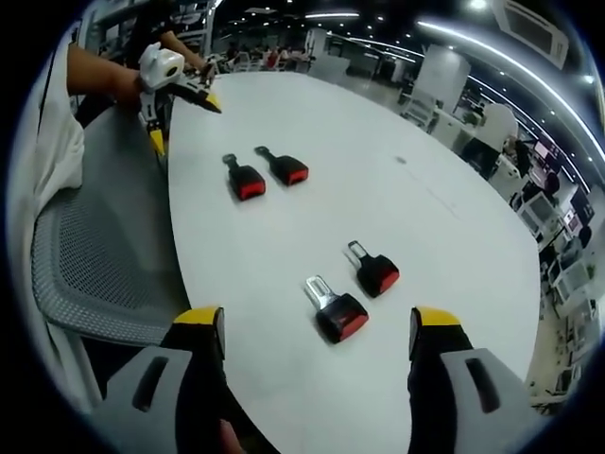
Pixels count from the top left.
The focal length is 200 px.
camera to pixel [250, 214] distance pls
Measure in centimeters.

32.2 cm

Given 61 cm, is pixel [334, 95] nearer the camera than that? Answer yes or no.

no

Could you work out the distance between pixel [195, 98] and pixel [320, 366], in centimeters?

47.0 cm

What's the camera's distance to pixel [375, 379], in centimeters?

18.6 cm

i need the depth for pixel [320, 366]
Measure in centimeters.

19.1 cm

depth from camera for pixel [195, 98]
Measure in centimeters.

27.6 cm

